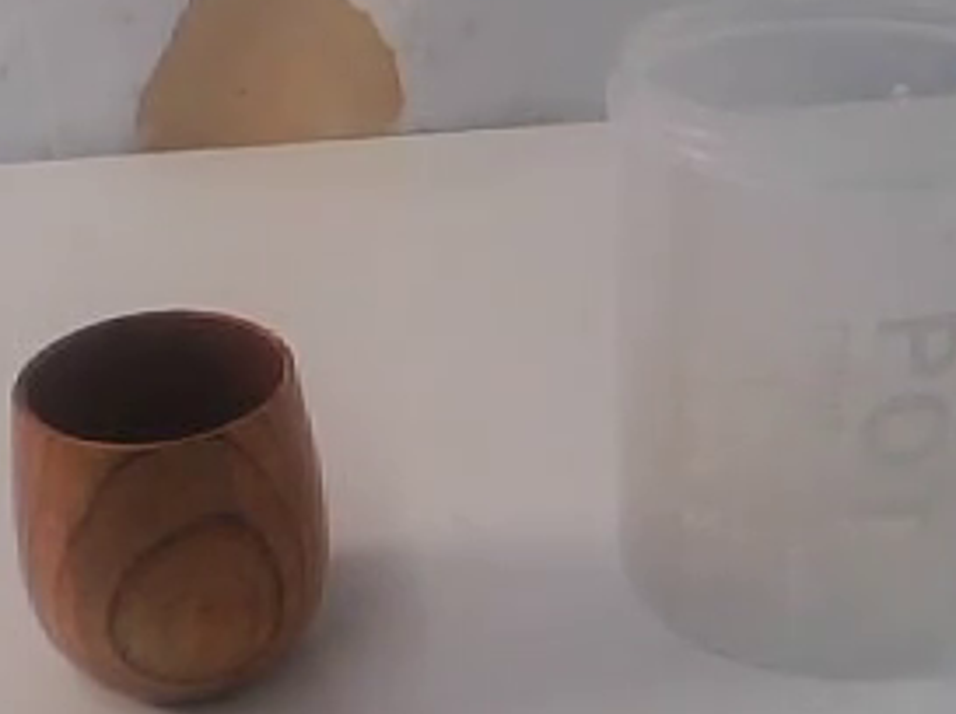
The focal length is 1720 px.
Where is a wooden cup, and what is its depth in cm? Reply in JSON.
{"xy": [166, 502], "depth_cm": 37.3}
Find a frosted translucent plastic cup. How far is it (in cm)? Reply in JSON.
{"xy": [845, 327], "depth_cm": 35.9}
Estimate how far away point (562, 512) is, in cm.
47.1
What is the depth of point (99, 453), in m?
0.370
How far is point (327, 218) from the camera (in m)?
0.654
